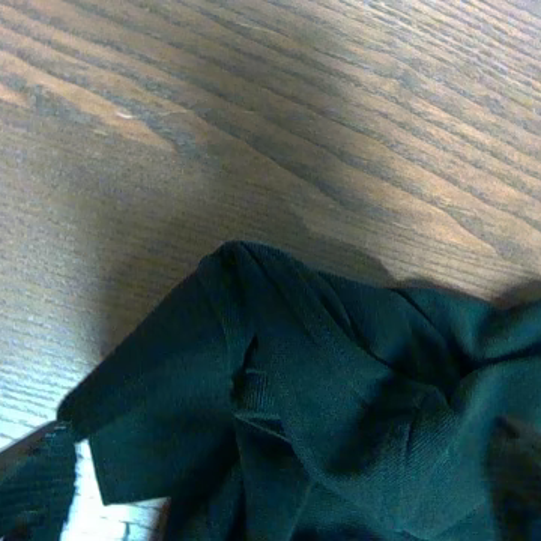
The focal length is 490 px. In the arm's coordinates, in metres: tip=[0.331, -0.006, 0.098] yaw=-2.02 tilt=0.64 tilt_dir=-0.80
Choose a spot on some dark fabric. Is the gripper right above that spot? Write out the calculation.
Dark fabric: pixel (292, 404)
Where the gripper would land: (206, 392)
Gap right in the image ≈ 0.033 m
Gap up in the image ≈ -0.005 m
Image right, in the arm's axes = (cos(yaw), sin(yaw)) = (cos(-2.02), sin(-2.02)) = (-0.434, -0.901)
Image up, in the arm's axes = (-sin(yaw), cos(yaw)) = (0.901, -0.434)
Move = gap right × image right + gap up × image up = 0.033 × (-0.434, -0.901) + (-0.005) × (0.901, -0.434) = (-0.019, -0.028) m
Goal = tip + move = (0.331, -0.006) + (-0.019, -0.028) = (0.312, -0.034) m
Length of the move = √((-0.019)² + (-0.028)²) = 0.034 m
Lined up (within 0.02 m)? 0.034 ≥ 0.02, so no
